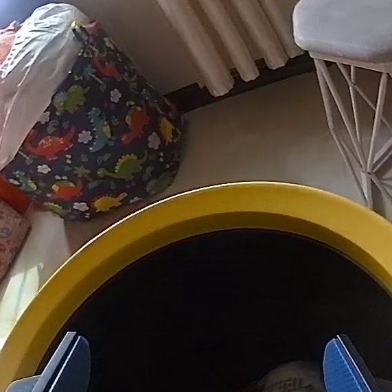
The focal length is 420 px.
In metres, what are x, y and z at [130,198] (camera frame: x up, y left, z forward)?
(-0.005, 0.187, 1.206)

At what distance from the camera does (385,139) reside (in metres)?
0.888

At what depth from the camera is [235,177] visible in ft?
3.661

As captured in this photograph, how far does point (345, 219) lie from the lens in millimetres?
196

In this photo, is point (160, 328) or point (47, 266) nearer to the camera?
point (160, 328)

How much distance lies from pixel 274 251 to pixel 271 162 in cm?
86.7

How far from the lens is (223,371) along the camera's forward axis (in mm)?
329

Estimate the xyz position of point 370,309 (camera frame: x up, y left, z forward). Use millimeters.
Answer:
(-57, -90, 199)

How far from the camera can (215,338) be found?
0.994ft

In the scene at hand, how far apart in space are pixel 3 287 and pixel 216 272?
132.9cm

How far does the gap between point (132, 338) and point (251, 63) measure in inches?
39.32

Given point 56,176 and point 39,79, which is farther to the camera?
point 56,176

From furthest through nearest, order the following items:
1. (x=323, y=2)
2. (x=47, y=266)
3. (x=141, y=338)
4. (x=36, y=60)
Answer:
(x=47, y=266)
(x=36, y=60)
(x=323, y=2)
(x=141, y=338)

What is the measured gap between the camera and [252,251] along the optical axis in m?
0.248

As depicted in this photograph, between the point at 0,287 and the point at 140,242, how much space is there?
1.330 m

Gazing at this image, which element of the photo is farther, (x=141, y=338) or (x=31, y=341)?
(x=141, y=338)

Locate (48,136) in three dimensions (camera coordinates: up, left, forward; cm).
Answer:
(15.6, 37.2, 102.1)

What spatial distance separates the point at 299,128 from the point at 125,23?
61.1 centimetres

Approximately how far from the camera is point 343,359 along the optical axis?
9.6 centimetres

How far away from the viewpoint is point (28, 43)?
95.6 centimetres

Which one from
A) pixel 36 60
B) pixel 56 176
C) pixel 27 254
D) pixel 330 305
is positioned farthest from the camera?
pixel 27 254

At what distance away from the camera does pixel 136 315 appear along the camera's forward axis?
0.900 feet

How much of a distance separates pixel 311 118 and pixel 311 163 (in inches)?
6.89
